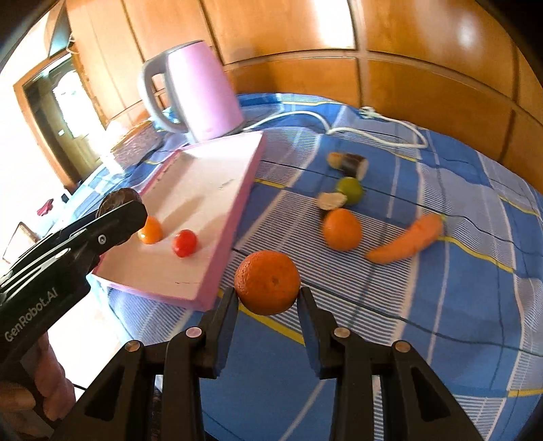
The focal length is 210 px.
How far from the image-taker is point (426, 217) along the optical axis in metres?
0.169

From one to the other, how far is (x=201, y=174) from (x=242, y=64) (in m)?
0.374

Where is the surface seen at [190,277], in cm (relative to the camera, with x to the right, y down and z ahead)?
(-7.8, 4.2, 20.1)

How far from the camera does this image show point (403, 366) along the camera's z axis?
5.2 cm

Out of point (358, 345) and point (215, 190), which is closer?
point (358, 345)

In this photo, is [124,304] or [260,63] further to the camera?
[260,63]

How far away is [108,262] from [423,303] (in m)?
0.370

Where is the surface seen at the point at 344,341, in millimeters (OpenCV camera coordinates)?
(30, 40, 70)

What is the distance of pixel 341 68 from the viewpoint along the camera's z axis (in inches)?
12.79

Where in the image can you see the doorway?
(51, 112)

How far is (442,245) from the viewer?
0.549ft

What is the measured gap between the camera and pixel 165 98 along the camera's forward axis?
0.633 metres

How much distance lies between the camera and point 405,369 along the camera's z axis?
50 mm

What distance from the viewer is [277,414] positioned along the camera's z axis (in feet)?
0.368

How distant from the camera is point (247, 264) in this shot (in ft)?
0.384

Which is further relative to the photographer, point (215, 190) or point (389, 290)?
point (215, 190)

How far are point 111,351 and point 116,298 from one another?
72 mm
